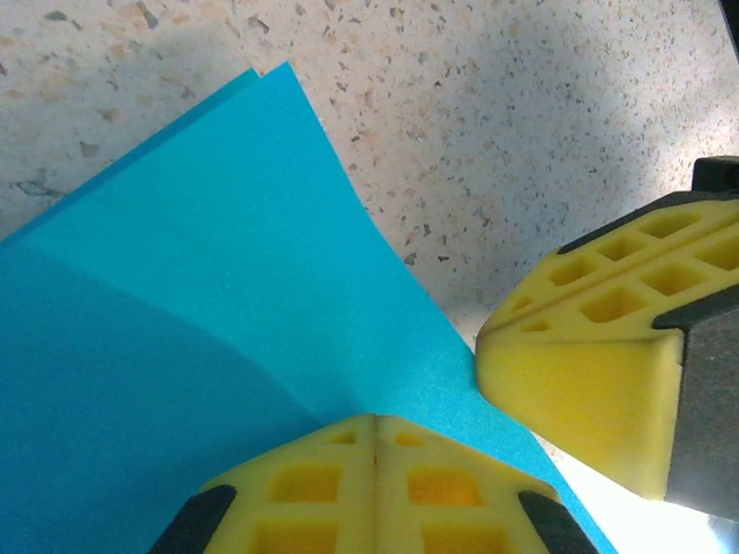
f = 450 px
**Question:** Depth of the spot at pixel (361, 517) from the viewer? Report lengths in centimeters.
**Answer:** 5.7 centimeters

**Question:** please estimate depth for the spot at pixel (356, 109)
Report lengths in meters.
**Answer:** 0.110 meters

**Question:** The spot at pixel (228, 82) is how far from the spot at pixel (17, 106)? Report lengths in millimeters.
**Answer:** 36 millimeters

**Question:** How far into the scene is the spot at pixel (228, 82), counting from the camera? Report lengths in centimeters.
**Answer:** 9.1 centimeters

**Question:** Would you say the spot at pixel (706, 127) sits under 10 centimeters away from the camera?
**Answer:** No

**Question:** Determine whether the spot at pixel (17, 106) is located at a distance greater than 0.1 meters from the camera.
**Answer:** No

